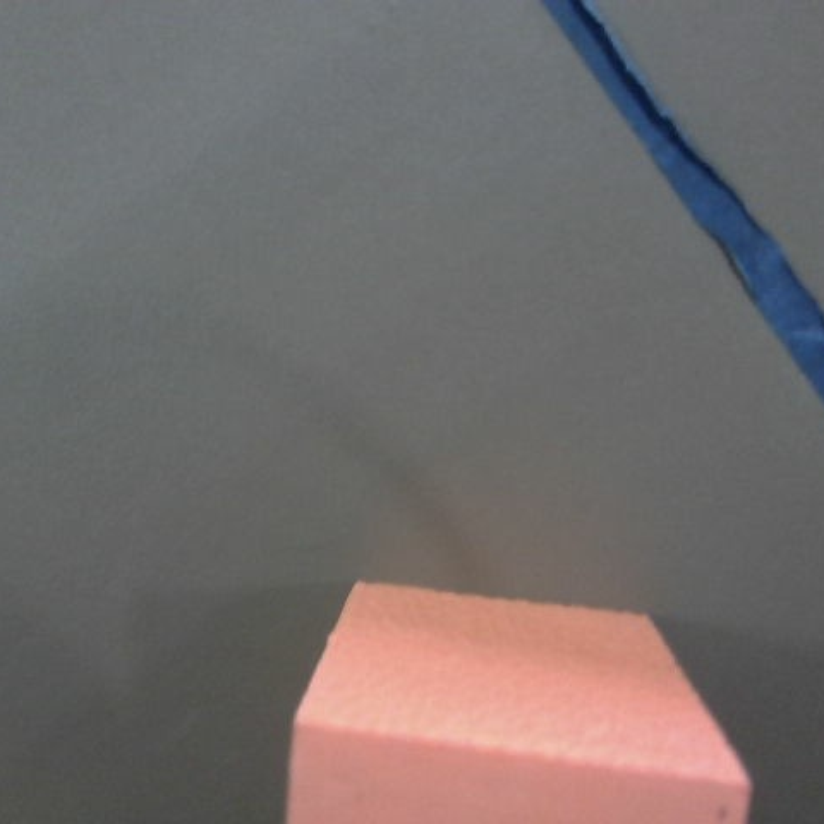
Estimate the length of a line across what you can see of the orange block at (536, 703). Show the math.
Physical size: about 6.0 cm
Edge pixels: (301, 703), (701, 703)
Apparent size = 701 - 301 = 400 px
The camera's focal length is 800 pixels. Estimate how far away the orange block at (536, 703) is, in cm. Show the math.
Depth = focal length * physical size / apparent size = 800 * 6.0 / 400 = 12.0 cm
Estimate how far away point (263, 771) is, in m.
0.167
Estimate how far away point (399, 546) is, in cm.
16.1
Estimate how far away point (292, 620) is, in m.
0.164
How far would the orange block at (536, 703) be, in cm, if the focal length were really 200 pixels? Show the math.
Depth = focal length * physical size / apparent size = 200 * 6.0 / 400 = 3.0 cm
